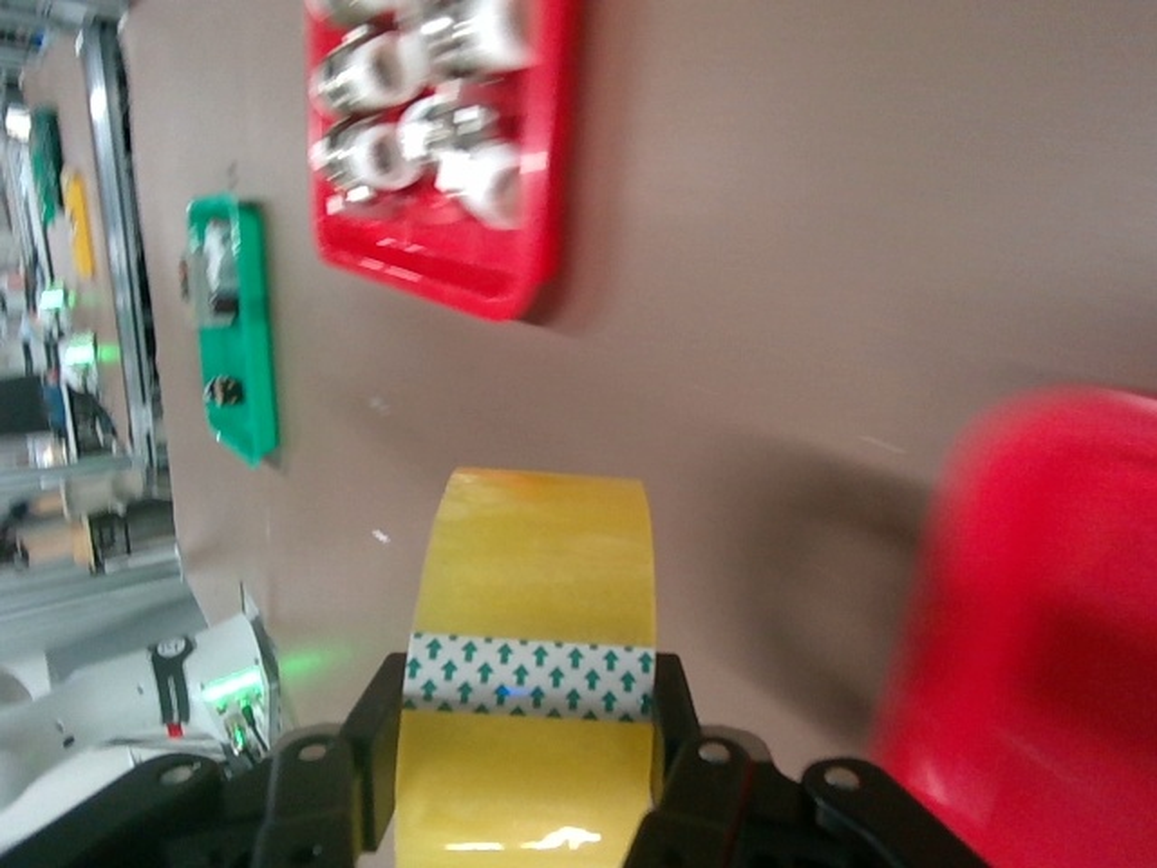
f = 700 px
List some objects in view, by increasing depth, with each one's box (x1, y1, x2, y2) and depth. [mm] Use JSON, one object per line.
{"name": "red plastic tray", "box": [877, 389, 1157, 868], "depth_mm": 232}
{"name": "red plastic tray", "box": [307, 0, 580, 320], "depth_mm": 515}
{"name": "black metal part", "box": [210, 291, 240, 316], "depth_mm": 830}
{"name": "black metal part", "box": [204, 376, 244, 407], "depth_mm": 951}
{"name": "green plastic tray", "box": [188, 193, 278, 467], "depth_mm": 956}

